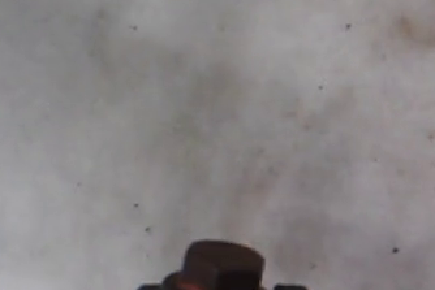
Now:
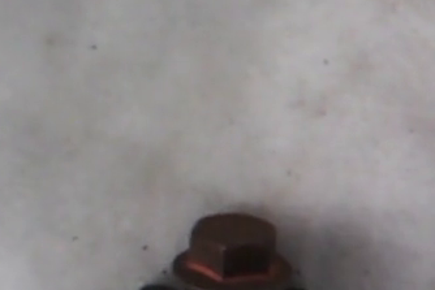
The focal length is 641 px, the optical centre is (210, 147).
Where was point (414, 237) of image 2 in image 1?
[358, 246]
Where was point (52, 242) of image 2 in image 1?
[58, 182]
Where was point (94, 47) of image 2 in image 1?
[135, 29]
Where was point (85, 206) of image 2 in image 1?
[94, 158]
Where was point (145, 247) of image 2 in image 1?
[135, 204]
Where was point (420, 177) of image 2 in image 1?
[373, 198]
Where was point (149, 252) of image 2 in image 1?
[137, 210]
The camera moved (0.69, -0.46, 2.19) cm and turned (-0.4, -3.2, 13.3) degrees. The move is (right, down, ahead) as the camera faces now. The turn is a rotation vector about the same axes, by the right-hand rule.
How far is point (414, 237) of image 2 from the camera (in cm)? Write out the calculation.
Same point in image 1: (358, 246)
Lens distortion: small
Corrected for the turn = (358, 246) rotated by (0.4, 3.2, -13.3) degrees = (414, 202)
Shift in y = 202 − 237 = -35 px
Pixels from centre = 202 − 147 = 55 px
Depth = (focal length × move down − pixels from centre × move ahead) / shift = (641 × (-0.46) − 55 × 2.19) / (-35) = (-294.86 − 120.45) / (-35) = -415.31 / (-35) = 11.9 cm
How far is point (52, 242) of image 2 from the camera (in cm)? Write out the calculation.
Same point in image 1: (58, 182)
Lens distortion: small
Corrected for the turn = (58, 182) rotated by (0.4, 3.2, -13.3) degrees = (107, 207)
Shift in x = 107 − 52 = 55 px
Pixels from centre = 107 − 210 = -103 px
Depth = (focal length × move right − pixels from centre × move ahead) / shift = (641 × 0.69 − (-103) × 2.19) / 55 = (442.29 − (-225.57)) / 55 = 667.86 / 55 = 12.1 cm
